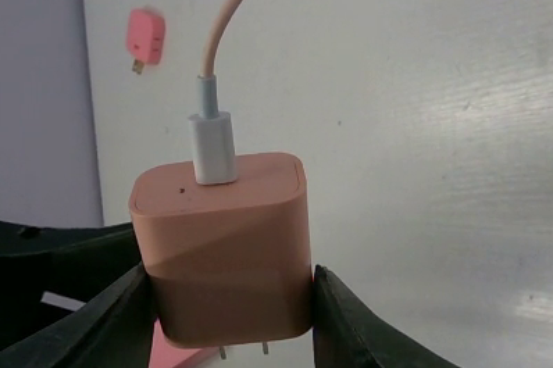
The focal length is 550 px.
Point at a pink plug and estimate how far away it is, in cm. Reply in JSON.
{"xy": [145, 42], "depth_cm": 63.7}
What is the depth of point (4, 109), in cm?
75.5
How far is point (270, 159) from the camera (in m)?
0.138
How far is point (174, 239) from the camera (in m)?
0.126
